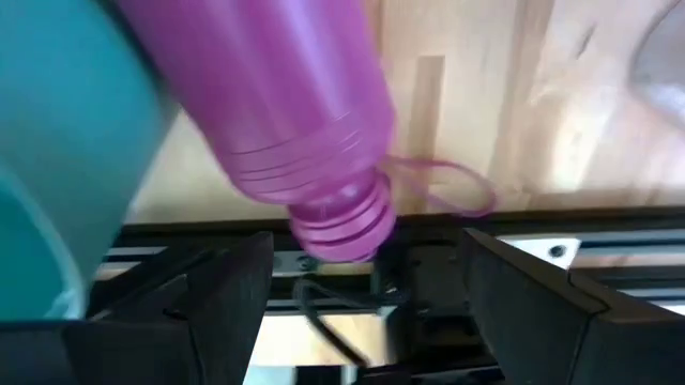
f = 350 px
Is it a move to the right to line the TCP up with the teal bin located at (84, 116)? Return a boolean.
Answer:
false
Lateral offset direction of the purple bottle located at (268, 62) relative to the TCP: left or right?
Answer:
left
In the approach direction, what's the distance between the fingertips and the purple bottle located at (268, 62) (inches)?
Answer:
0.6 in
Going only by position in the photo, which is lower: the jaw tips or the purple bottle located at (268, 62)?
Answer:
the jaw tips
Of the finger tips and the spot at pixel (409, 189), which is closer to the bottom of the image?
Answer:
the finger tips
